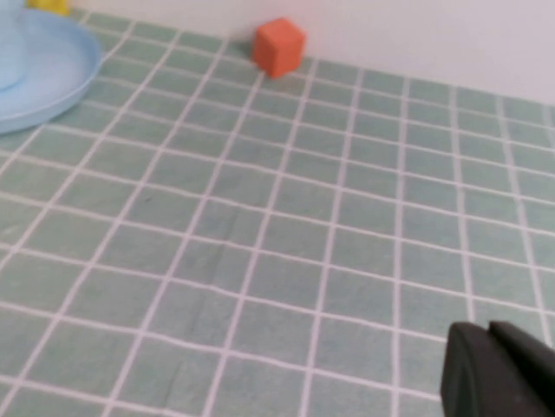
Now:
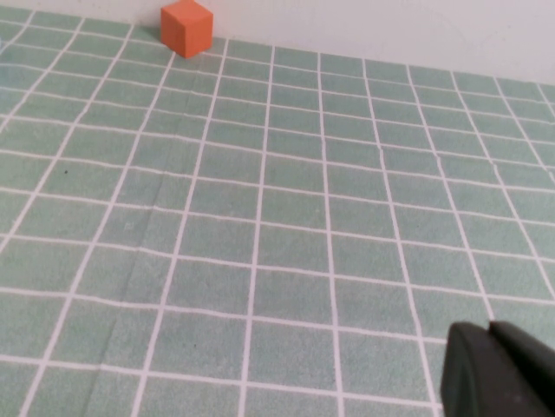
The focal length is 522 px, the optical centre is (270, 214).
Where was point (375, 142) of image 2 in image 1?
[455, 181]
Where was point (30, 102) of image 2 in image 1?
[122, 121]
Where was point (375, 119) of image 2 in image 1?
[459, 155]
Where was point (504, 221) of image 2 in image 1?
out of view
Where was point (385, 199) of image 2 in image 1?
[460, 247]
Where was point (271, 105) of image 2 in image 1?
[352, 135]
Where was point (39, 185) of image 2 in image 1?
[123, 212]
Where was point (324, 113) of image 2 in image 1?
[406, 146]
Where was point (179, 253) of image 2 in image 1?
[247, 293]
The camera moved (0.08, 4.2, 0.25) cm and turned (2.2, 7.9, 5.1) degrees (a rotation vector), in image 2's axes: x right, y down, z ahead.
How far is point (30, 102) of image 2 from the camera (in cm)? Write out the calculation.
In image 1: (122, 121)
Lens distortion: small
With the camera's turn undone = (122, 121) rotated by (-2.2, -7.9, -5.1) degrees = (34, 155)
Parallax in y = 155 - 102 = 53 px
Pixels from centre = 155 - 214 = -59 px
Depth = (focal length * move down - pixels from centre * move ahead) / parallax = (522 * 4.2 - (-59) * 0.25) / 53 = (2192.4 - (-14.75)) / 53 = 2207.15 / 53 = 41.6 cm
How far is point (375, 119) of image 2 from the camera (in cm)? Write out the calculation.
In image 1: (459, 155)
Lens distortion: small
With the camera's turn undone = (459, 155) rotated by (-2.2, -7.9, -5.1) degrees = (376, 164)
Parallax in y = 164 - 119 = 45 px
Pixels from centre = 164 - 214 = -50 px
Depth = (focal length * move down - pixels from centre * move ahead) / parallax = (522 * 4.2 - (-50) * 0.25) / 45 = (2192.4 - (-12.5)) / 45 = 2204.9 / 45 = 49.0 cm
